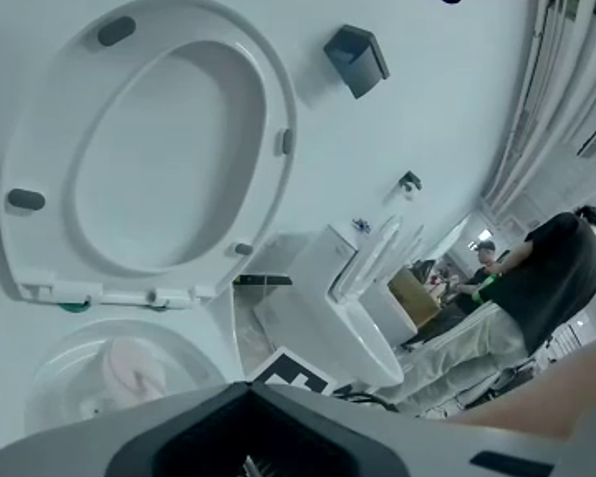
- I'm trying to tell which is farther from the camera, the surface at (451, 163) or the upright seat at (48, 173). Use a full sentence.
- Of the surface at (451, 163) and the upright seat at (48, 173), the one with the larger depth is the surface at (451, 163).
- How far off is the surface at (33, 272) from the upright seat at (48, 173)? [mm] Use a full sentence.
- The upright seat at (48, 173) and the surface at (33, 272) sit about 126 mm from each other.
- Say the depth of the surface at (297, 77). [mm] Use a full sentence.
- Measured from the camera, the surface at (297, 77) is 632 mm away.
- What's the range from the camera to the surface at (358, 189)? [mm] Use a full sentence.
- The depth at the surface at (358, 189) is 1278 mm.
